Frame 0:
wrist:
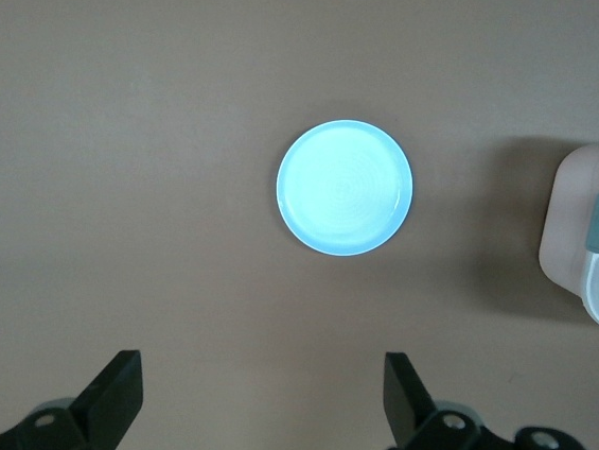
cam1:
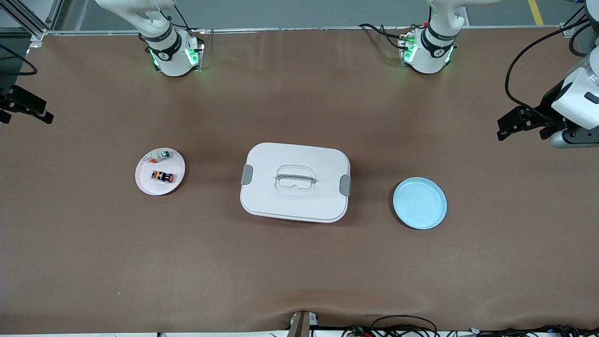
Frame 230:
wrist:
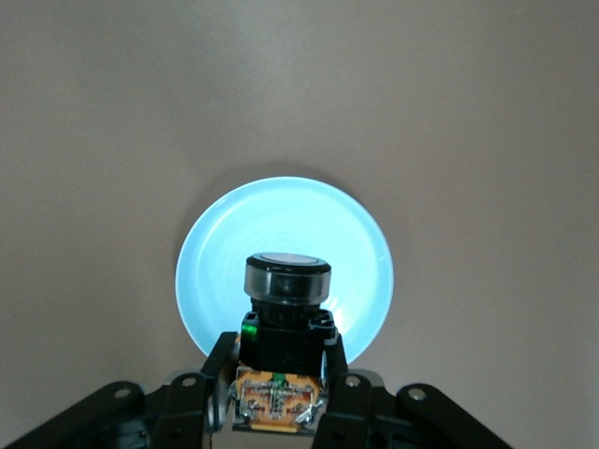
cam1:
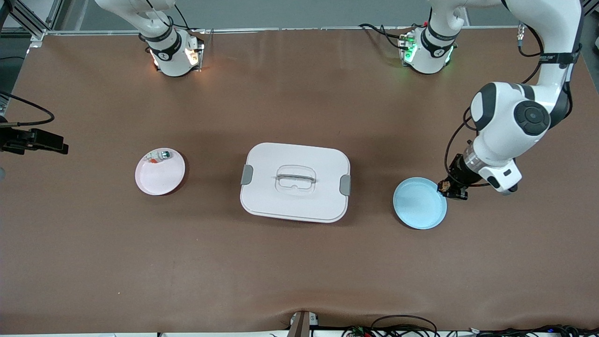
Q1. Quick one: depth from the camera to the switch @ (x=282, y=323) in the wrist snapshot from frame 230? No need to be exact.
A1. 145 millimetres

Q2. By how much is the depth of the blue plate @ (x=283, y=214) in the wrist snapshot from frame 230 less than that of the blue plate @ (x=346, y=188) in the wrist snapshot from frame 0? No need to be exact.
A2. 265 millimetres

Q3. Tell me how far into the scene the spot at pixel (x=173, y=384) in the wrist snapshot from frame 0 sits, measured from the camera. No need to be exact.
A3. 625 millimetres

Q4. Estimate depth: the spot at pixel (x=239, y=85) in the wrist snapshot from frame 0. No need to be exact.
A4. 560 millimetres

